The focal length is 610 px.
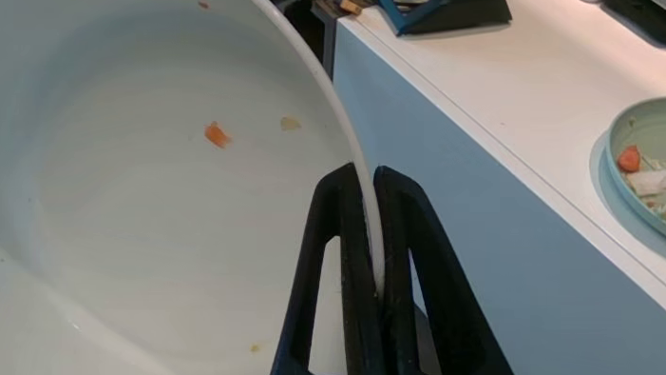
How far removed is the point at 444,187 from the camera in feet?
2.143

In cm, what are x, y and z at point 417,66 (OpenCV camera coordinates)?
(8.9, -12.8, 65.7)

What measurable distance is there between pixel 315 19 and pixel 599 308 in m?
0.480

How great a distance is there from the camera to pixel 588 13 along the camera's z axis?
74.6cm

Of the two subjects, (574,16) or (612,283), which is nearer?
(612,283)

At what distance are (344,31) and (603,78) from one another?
11.23 inches

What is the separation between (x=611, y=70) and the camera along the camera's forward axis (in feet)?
2.192

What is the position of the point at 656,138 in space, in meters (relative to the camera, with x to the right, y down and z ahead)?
(0.305, -0.046, 0.585)

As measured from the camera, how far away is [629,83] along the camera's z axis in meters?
0.656

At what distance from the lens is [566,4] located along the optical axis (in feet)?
2.485

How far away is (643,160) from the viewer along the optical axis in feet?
1.862

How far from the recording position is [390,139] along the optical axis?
71.1 centimetres

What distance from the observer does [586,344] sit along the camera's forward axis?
54.8 cm

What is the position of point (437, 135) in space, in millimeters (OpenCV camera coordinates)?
(105, -52, 629)

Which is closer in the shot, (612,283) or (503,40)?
(612,283)

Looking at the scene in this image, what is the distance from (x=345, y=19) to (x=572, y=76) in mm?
256

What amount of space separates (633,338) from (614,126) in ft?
0.628

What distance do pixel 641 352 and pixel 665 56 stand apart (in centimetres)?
36.4

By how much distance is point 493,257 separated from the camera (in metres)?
0.624

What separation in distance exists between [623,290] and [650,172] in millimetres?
124
